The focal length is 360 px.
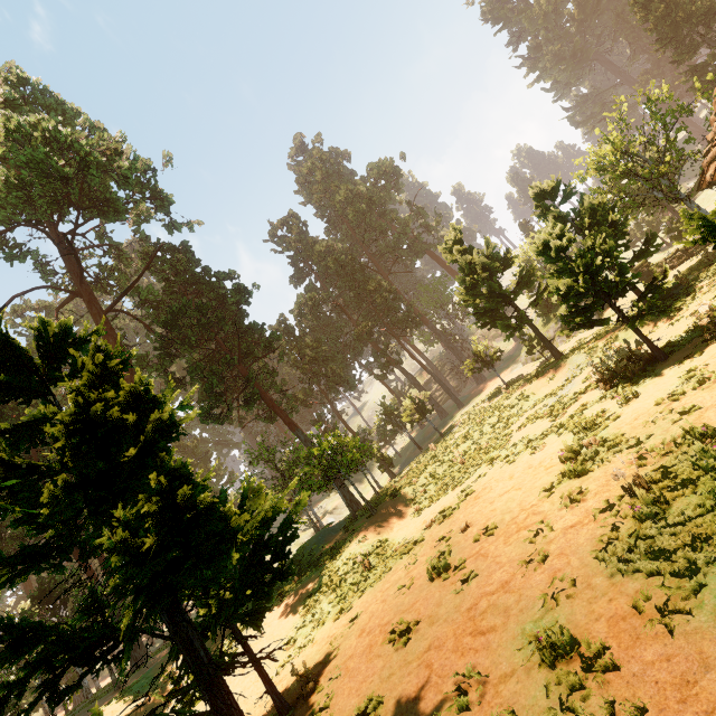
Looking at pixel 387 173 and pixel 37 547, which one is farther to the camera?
pixel 387 173

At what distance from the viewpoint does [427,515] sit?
15516mm

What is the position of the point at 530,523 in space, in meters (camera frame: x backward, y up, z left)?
(-8.74, -4.03, -4.22)

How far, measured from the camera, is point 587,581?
581 centimetres

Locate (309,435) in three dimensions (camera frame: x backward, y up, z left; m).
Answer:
(-32.06, -6.96, 4.36)

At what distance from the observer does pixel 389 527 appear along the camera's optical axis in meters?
16.9

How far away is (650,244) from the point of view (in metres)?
18.0

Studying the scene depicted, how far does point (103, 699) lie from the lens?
1908 cm

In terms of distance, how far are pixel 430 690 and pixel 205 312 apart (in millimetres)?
25300

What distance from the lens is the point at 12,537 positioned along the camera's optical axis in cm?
2245

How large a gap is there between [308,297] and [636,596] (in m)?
42.6

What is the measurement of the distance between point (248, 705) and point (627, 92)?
382ft

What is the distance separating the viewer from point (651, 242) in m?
17.8

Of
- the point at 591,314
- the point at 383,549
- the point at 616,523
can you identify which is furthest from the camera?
the point at 383,549

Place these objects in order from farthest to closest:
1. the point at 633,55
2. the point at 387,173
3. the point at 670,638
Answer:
the point at 633,55
the point at 387,173
the point at 670,638

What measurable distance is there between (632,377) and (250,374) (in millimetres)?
22331

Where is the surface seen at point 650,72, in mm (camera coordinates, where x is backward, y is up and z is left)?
(-59219, 47282, -48393)

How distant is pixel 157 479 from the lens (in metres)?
3.54

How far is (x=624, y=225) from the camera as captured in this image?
16.8 meters

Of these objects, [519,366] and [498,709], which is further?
[519,366]

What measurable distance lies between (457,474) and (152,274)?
30692 mm

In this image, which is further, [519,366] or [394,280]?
[394,280]

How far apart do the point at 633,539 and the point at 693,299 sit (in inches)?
582
